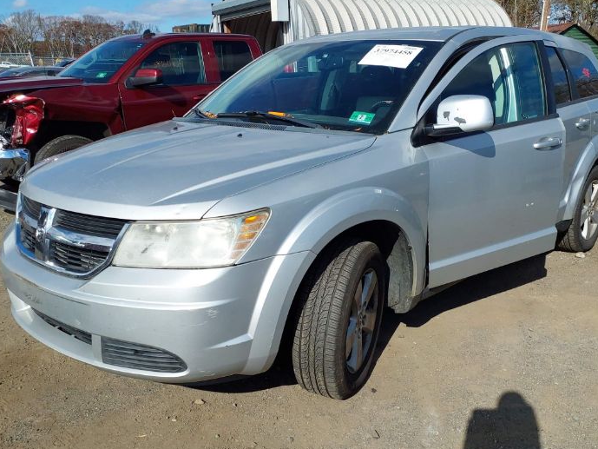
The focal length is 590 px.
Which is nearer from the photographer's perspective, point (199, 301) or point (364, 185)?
point (199, 301)

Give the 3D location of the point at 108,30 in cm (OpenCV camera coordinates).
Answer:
(-2159, -2199, 6863)

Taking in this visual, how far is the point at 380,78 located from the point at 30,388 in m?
2.53

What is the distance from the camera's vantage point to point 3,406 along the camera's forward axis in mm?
2948

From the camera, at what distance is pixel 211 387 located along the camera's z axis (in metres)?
3.11

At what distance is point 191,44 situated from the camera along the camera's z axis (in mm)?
7158

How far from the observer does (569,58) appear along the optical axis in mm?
4611

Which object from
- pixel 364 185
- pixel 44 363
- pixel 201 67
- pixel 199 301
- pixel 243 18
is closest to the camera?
pixel 199 301

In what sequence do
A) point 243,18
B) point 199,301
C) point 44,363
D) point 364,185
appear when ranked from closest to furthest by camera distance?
1. point 199,301
2. point 364,185
3. point 44,363
4. point 243,18

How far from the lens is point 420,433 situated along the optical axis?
2704 mm

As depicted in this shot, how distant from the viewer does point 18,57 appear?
3027cm

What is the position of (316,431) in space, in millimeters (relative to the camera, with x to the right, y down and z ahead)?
(82, 968, 2732)

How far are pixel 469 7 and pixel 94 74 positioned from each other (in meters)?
17.4

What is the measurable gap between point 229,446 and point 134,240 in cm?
103

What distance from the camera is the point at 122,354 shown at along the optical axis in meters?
2.48

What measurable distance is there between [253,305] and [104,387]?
121 centimetres

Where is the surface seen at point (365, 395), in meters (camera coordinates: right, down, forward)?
(0.35, 0.88, 3.01)

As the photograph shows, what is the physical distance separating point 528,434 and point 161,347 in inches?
67.7

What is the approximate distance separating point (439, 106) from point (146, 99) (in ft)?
13.9

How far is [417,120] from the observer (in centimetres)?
312

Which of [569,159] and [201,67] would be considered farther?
[201,67]

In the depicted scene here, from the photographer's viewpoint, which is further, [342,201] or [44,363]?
[44,363]

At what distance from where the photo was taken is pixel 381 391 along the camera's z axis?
10.0 ft
